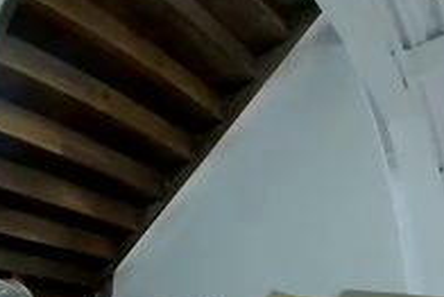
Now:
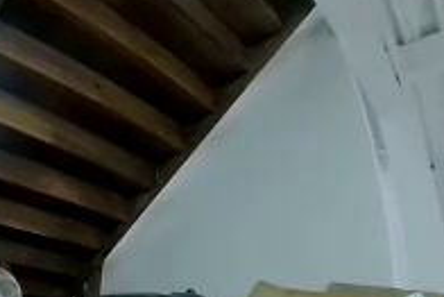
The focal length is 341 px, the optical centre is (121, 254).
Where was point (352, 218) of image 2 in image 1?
[363, 224]
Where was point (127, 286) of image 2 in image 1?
[139, 296]
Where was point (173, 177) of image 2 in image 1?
[183, 187]
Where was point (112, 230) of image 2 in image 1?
[123, 239]
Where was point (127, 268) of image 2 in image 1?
[139, 278]
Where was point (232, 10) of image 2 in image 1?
[238, 18]
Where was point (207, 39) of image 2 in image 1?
[214, 48]
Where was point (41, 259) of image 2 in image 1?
[53, 270]
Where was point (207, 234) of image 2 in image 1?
[218, 243]
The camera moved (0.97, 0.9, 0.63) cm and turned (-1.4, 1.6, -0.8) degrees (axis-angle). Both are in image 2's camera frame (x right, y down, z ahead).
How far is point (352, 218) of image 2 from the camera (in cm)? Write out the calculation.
Match in image 1: (363, 224)
Lens distortion: too large to triangulate
Depth ≈ 125.1 cm
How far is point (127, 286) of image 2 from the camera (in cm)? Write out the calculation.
Match in image 1: (139, 296)
Lens distortion: small
Corrected for the turn = (139, 296) rotated by (1.4, -1.6, 0.8) degrees = (129, 288)
Disparity in x = 129 - 127 = 2 px, too small to triangulate
Depth ≈ 213.3 cm
